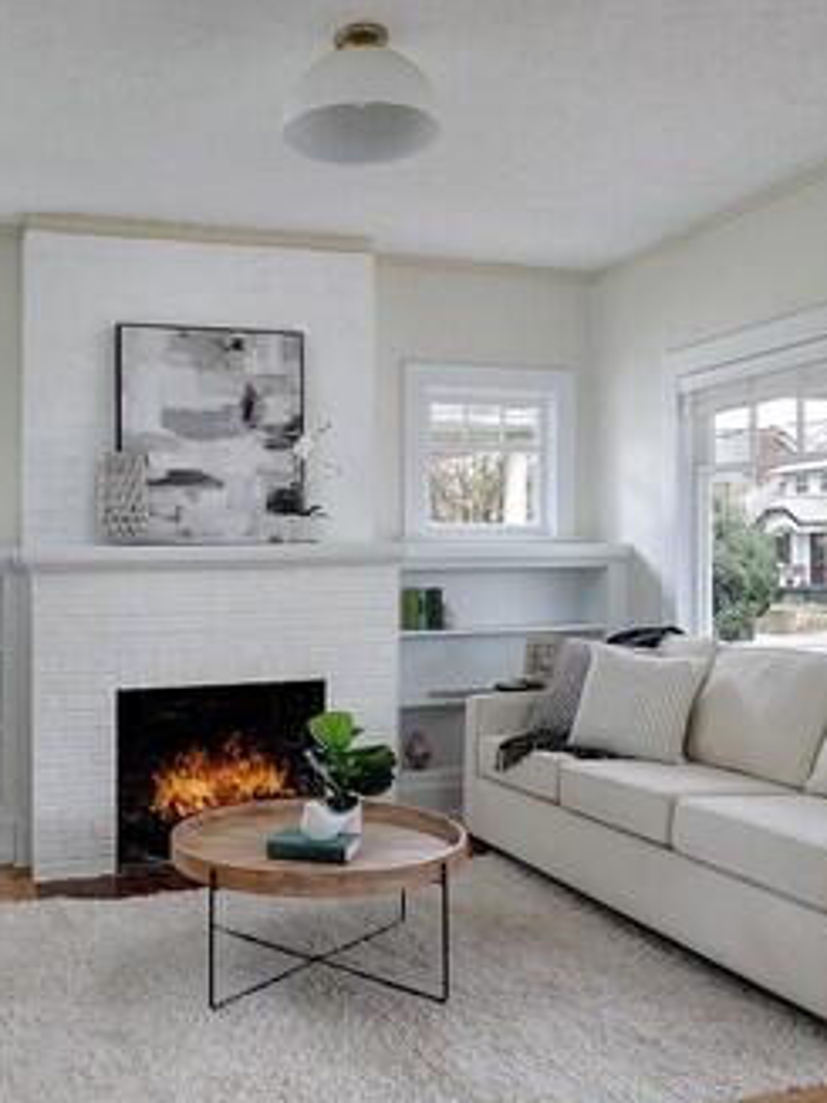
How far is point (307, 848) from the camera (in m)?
3.026
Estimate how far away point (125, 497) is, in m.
4.578
